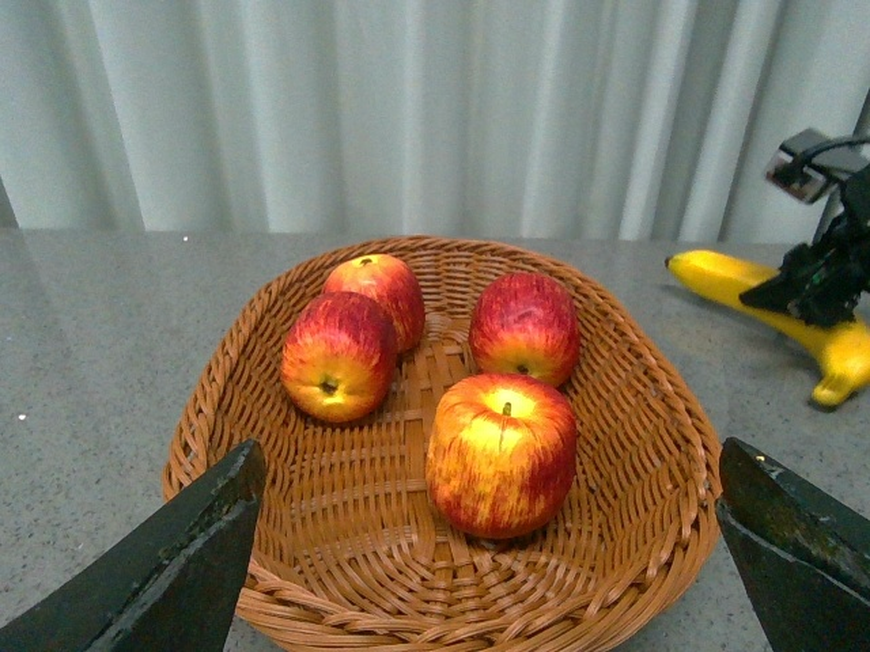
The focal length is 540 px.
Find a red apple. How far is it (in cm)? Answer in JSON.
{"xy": [524, 332], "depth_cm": 31.5}
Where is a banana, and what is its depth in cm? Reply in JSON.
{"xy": [717, 277], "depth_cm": 45.3}
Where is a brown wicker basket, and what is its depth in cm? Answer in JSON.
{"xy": [358, 567], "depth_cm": 23.9}
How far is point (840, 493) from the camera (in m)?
0.301
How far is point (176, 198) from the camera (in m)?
0.641
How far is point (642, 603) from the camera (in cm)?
16.8
